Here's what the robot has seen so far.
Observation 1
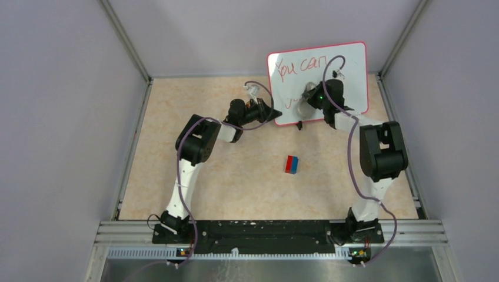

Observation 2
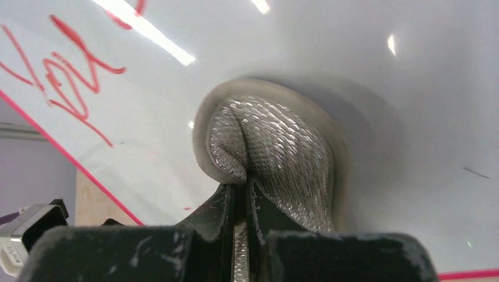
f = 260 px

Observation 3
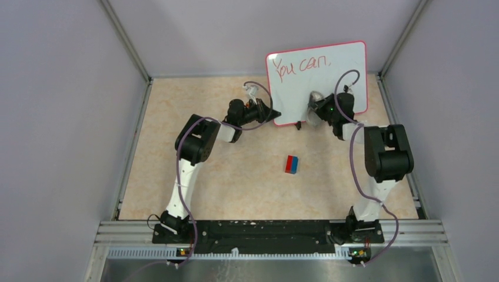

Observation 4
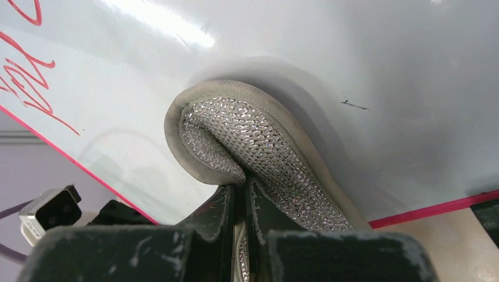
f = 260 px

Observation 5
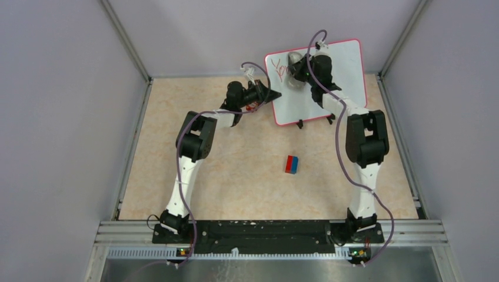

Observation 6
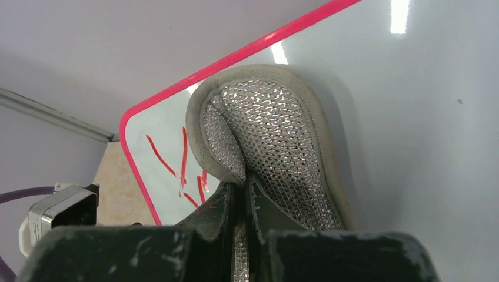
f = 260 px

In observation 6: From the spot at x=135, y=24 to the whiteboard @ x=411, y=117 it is 12.1in.
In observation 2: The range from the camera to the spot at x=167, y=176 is 7.0in.
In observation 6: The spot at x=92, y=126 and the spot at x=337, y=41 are 29.7in apart.
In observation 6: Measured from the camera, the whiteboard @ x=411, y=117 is 4.8in away.
